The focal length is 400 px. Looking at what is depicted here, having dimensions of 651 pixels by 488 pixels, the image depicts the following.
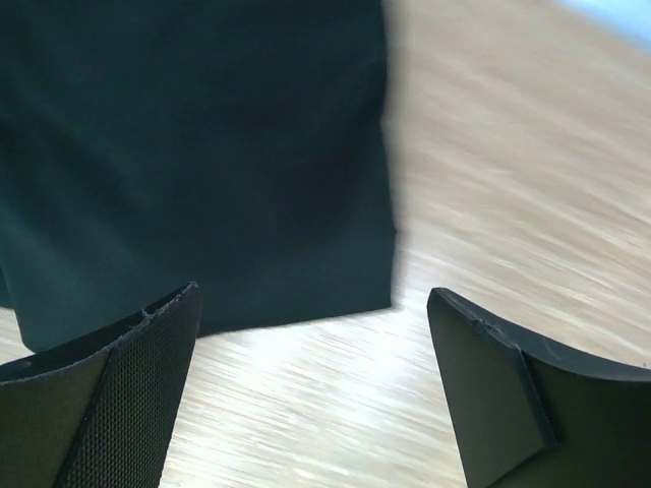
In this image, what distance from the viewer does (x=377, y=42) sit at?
0.730 ft

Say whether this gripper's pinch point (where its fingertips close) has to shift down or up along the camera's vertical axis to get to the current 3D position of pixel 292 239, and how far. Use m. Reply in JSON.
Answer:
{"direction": "up", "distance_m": 0.022}

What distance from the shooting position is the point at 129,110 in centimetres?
22.1

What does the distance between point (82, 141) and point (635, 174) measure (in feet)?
1.11

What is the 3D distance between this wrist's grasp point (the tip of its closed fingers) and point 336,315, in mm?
118

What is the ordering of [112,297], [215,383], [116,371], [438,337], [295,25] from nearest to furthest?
[116,371] < [438,337] < [295,25] < [112,297] < [215,383]

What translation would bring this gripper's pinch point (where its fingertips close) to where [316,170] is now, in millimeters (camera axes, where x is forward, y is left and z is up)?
(89, 2, 63)

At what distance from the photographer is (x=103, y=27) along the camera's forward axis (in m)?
0.21

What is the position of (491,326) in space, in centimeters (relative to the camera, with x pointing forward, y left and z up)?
(10.2, -4.3, -2.1)

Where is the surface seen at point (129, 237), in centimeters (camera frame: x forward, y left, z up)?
(23.9, 11.8, 0.5)

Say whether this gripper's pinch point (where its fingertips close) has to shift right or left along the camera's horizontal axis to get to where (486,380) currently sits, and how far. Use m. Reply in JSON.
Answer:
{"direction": "right", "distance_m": 0.044}

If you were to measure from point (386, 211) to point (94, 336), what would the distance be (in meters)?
0.18

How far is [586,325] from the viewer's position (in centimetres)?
28.0

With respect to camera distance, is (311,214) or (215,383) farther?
(215,383)

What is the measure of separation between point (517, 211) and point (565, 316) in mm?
87

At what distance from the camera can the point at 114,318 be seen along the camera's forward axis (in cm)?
24.9

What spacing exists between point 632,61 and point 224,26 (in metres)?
0.24

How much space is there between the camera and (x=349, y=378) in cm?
27.7

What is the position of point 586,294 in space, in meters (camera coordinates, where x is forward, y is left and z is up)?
(0.274, -0.180, -0.033)

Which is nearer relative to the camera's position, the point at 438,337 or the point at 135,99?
the point at 438,337

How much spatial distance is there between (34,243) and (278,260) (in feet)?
0.47

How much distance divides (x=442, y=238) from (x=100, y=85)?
0.22 m

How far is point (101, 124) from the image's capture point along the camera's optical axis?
221 millimetres

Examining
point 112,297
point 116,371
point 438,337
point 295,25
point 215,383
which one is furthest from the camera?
point 215,383

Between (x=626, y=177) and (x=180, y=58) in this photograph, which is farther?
(x=626, y=177)

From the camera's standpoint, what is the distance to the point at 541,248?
263mm

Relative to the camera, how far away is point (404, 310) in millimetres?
267
